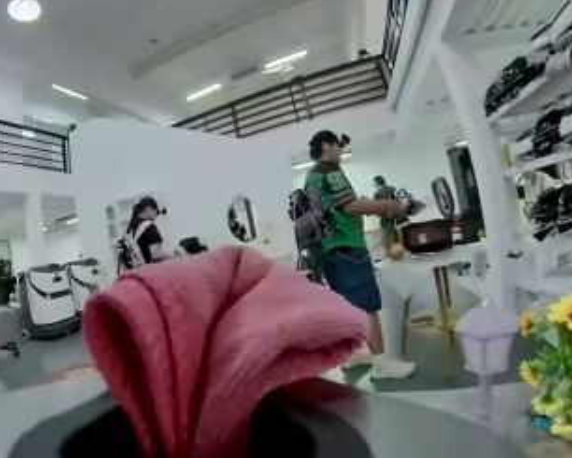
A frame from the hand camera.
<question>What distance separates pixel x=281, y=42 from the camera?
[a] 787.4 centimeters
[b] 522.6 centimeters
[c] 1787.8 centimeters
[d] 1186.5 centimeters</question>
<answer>b</answer>
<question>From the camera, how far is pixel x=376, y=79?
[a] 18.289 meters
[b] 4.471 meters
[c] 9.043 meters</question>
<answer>b</answer>
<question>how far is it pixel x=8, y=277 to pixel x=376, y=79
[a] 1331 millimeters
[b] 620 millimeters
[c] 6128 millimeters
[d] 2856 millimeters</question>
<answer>c</answer>
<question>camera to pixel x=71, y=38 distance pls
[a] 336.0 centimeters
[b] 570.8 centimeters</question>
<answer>a</answer>
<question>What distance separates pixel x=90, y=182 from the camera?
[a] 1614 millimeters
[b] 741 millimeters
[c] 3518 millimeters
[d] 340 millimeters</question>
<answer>c</answer>
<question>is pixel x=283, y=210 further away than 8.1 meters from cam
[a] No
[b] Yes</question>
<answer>a</answer>
